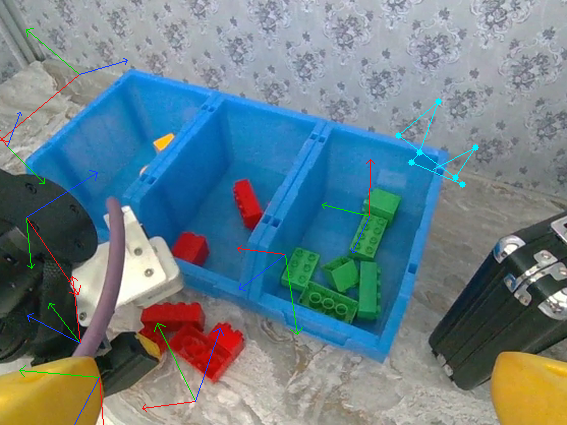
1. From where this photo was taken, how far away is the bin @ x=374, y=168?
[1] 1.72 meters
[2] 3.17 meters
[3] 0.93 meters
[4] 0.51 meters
[4] 0.51 meters
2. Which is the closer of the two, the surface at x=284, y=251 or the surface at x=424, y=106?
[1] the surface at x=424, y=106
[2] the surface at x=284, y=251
[2] the surface at x=284, y=251
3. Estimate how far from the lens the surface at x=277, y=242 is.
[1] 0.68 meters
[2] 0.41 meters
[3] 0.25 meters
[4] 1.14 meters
[2] 0.41 meters
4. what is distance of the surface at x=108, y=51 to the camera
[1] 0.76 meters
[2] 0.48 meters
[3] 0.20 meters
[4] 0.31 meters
[1] 0.76 meters
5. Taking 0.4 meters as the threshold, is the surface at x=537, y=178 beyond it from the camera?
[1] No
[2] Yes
[2] Yes
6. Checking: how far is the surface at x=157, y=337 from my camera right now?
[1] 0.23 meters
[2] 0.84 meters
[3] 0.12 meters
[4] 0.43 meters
[4] 0.43 meters
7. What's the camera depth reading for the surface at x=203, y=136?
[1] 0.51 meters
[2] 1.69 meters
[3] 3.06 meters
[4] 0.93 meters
[1] 0.51 meters
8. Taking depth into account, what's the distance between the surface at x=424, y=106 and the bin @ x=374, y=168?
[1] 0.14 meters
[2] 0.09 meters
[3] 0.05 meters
[1] 0.14 meters
